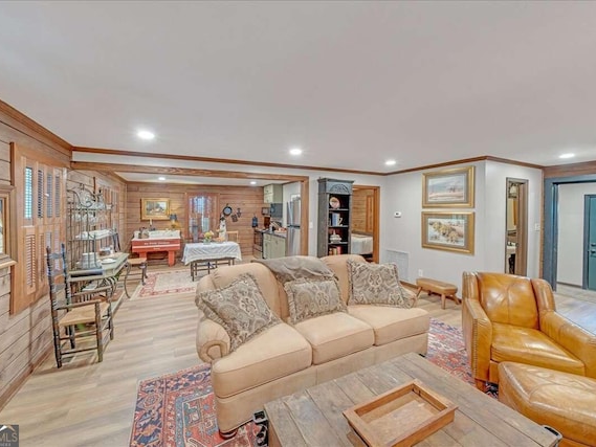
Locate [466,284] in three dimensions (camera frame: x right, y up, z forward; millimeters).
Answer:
(1737, -627, 2856)

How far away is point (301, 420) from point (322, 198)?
159 inches

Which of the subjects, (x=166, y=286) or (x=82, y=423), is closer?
(x=82, y=423)

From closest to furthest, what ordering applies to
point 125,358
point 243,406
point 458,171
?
point 243,406 < point 125,358 < point 458,171

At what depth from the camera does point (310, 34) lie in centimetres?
127

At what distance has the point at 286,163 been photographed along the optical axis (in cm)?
473

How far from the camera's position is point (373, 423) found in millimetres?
1326

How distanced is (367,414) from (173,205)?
25.2 ft

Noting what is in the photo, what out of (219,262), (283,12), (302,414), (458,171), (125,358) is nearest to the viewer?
(283,12)

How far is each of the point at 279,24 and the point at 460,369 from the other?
3092 mm

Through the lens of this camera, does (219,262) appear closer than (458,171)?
No

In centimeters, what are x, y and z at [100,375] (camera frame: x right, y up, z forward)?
(-180, -137, 236)

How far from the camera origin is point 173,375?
93.9 inches

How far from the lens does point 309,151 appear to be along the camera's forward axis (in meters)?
3.78

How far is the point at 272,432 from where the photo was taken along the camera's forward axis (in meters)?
1.34

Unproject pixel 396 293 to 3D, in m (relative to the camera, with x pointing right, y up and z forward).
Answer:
(1.04, -0.74, 2.90)

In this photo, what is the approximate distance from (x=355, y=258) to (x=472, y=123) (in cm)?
179

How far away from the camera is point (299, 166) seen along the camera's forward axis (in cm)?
497

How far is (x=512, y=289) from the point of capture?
2.74m

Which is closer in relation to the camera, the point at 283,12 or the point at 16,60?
the point at 283,12

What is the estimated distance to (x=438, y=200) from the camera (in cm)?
479

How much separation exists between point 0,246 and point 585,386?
4.09 m

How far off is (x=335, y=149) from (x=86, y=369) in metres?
3.64
